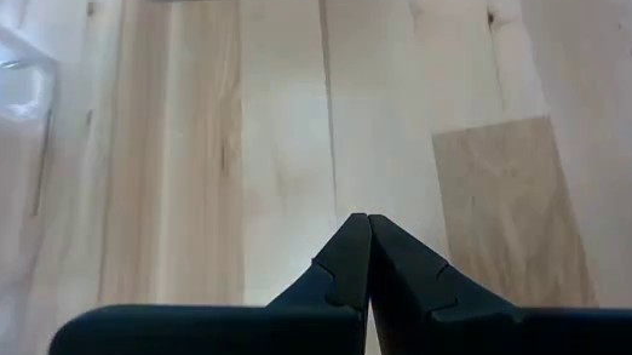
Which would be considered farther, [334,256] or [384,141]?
[384,141]

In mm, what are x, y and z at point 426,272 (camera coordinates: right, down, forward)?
(20, 17, 71)

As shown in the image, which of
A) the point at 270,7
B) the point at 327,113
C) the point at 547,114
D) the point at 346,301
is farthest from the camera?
the point at 270,7

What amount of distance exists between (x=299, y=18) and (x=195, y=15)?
0.208 feet

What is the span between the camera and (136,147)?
0.684 ft

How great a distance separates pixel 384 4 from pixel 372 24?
0.012 meters

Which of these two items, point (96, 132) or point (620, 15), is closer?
point (620, 15)

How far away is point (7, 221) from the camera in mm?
221

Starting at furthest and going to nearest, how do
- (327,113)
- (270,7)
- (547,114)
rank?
(270,7), (327,113), (547,114)

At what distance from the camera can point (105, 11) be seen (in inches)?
9.48

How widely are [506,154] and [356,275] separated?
11.3cm

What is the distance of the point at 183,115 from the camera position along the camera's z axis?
205mm

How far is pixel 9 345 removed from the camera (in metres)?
0.201

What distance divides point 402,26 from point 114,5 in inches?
7.00

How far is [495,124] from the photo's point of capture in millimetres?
159

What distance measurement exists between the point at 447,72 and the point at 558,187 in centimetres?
6.6

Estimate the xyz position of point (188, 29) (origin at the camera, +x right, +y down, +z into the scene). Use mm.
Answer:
(-71, -82, 218)

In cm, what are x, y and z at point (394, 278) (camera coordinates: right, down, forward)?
(1.5, 1.9, 7.4)

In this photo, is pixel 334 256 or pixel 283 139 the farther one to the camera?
pixel 283 139

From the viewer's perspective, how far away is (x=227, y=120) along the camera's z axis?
0.196 meters

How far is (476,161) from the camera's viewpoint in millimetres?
158

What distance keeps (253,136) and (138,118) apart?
7.0 cm

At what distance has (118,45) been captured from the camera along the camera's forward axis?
0.231 meters
